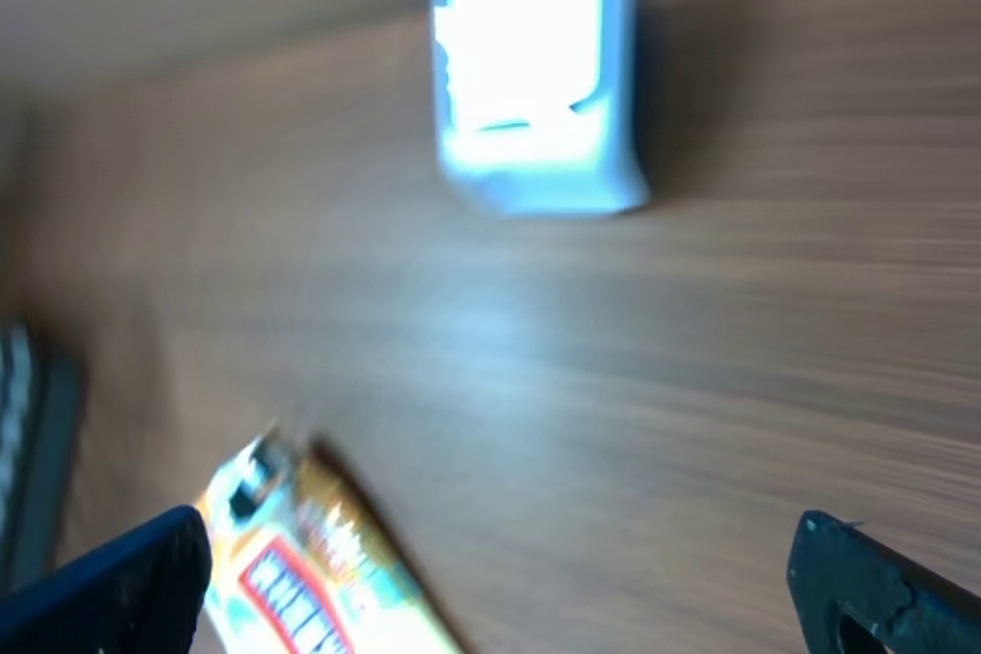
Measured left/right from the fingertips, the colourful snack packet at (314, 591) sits 10.8 cm left.
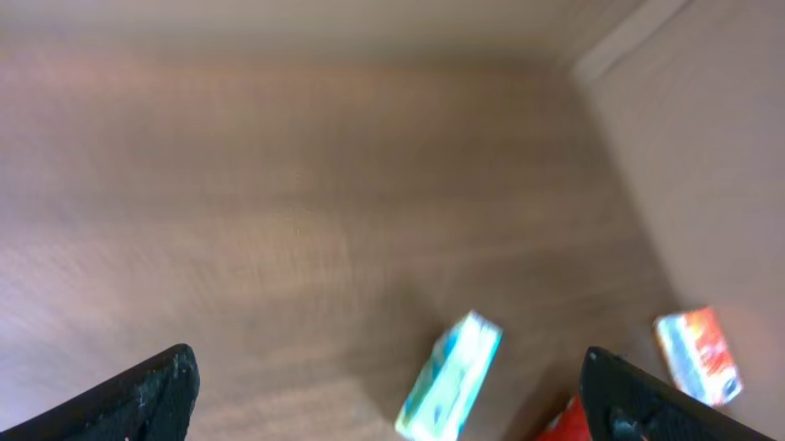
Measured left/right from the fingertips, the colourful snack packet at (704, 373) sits 26.3 cm right.
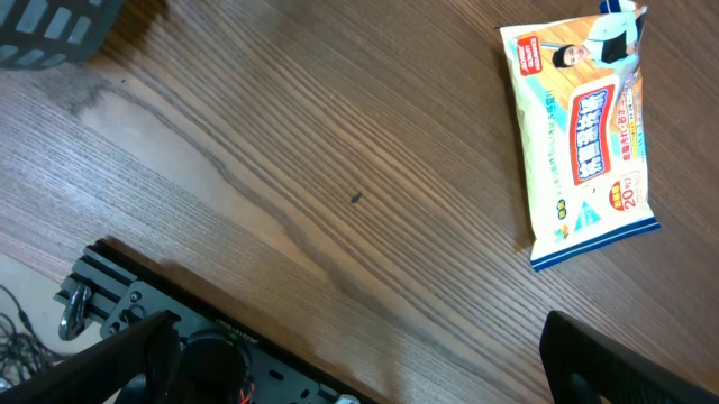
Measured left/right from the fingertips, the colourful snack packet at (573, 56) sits 16.9 cm right.
